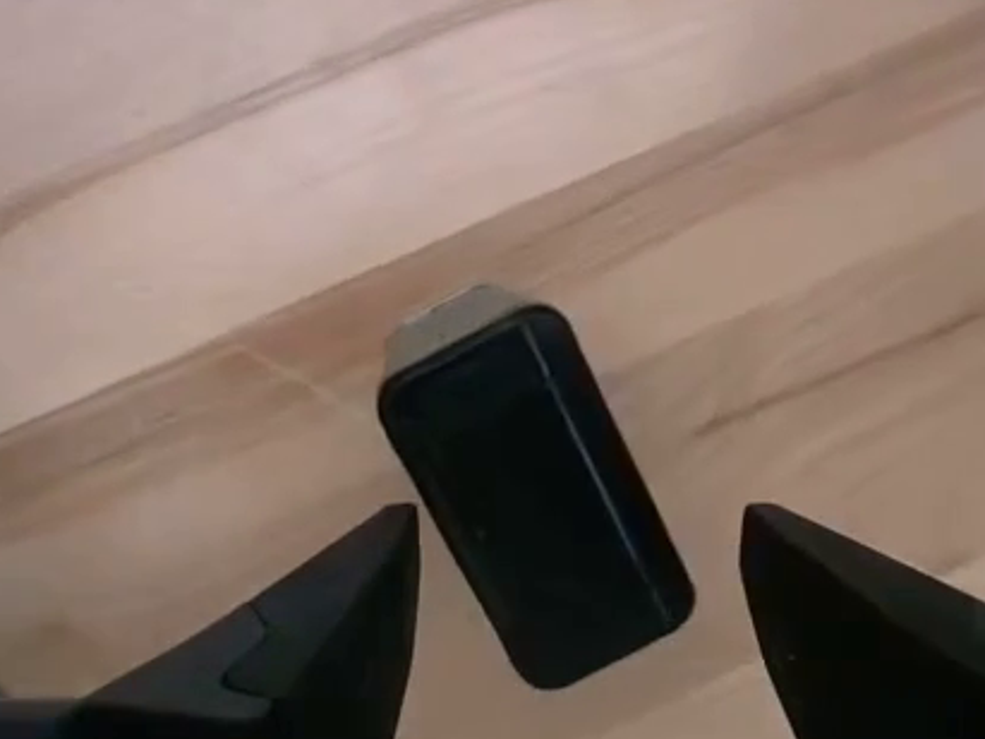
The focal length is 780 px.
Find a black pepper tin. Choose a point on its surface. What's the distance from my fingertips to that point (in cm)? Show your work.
Where the fingertips would meet: pixel (574, 543), depth ≈ 11.0 cm
Black pepper tin: pixel (533, 497), depth ≈ 11.7 cm
Forward = object depth - fingertip depth = 11.7 - 11.0 = 0.7 cm
Right of the fingertips ≈ -0.5 cm
Down from the fingertips ≈ -0.6 cm
Total distance = sqrt(forward^2 + right^2 + down^2) = sqrt(0.7^2 + (-0.5)^2 + (-0.6)^2) = 1.0 cm
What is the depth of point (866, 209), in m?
0.198
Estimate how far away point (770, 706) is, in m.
0.223
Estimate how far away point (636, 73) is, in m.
0.184
